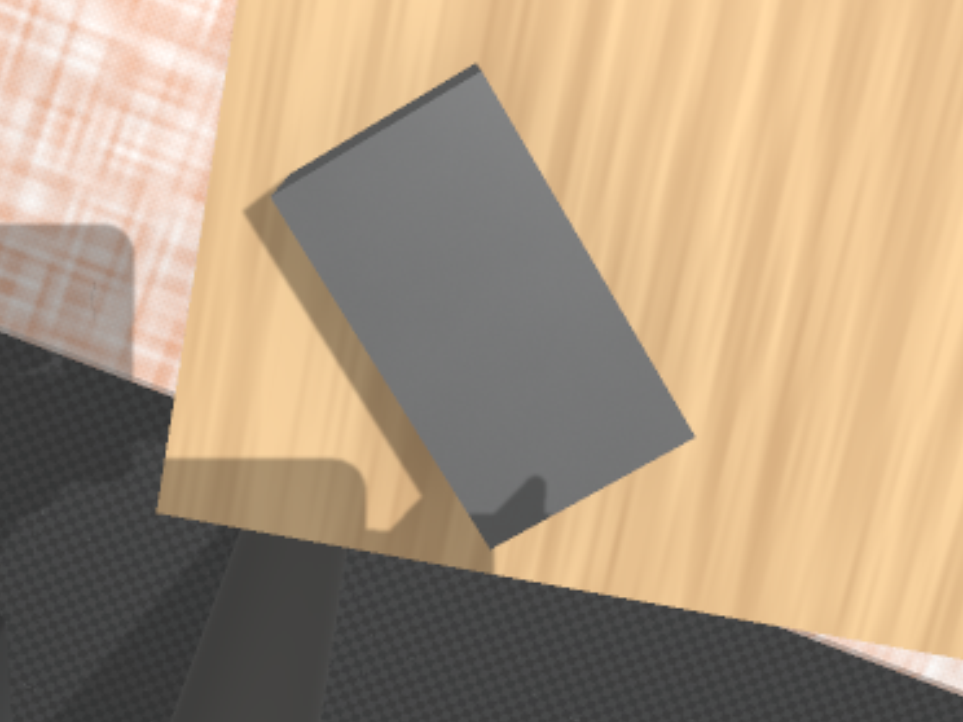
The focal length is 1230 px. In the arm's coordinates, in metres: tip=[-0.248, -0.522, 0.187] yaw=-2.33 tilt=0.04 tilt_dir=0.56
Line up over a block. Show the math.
Block: at (482, 309)
Spot straight below the gripper: (468, 339)
Error right in the image ≈ 0.002 m
Error up in the image ≈ 0.006 m
Image right, in the arm's axes = (cos(yaw), sin(yaw)) = (cos(-2.33), sin(-2.33)) = (-0.688, -0.725)
Image up, in the arm's axes = (-sin(yaw), cos(yaw)) = (0.725, -0.688)
Move = error right × image right + error up × image up = 0.002 × (-0.688, -0.725) + 0.006 × (0.725, -0.688) = (0.003, -0.006) m
New position = tip + move = (-0.248, -0.522) + (0.003, -0.006) = (-0.245, -0.528) m
Distance to move = √(0.003² + (-0.006)²) = 0.007 m
Lined up before the move (within 0.02 m)? 0.007 < 0.02, so yes
